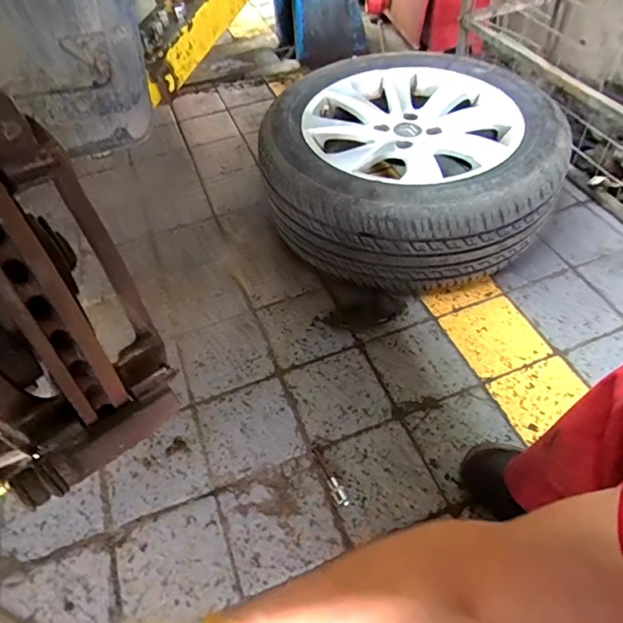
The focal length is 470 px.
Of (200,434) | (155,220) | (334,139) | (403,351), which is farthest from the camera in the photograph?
(155,220)

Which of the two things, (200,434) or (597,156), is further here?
(597,156)

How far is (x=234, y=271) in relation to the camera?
99.0cm

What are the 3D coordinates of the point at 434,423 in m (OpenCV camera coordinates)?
(0.197, 0.179, 0.747)

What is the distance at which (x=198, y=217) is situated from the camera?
1.097m

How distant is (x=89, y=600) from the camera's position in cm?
62.2

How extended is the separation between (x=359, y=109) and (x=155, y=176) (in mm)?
564

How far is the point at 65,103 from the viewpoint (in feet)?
1.858

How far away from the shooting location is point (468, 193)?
770 mm

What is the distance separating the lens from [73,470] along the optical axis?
0.805 feet

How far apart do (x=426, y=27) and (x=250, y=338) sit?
1.152m

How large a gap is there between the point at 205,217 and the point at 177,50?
358 mm

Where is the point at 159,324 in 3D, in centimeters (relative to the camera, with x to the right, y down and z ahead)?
(-29.3, 2.5, 90.1)

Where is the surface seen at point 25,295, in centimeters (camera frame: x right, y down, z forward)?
(-13.7, -0.7, 22.4)

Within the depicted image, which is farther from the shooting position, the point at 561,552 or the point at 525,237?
the point at 525,237

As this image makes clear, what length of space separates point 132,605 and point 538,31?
1.348 metres

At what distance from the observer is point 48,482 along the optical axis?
241 mm

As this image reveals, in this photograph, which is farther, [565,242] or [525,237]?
[565,242]

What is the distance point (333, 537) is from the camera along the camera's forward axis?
652 millimetres

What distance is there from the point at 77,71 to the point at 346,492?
0.648 meters

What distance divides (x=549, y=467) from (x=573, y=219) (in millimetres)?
698

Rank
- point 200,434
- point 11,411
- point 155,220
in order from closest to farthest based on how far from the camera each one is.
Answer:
point 11,411
point 200,434
point 155,220

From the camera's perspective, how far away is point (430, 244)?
30.99 inches
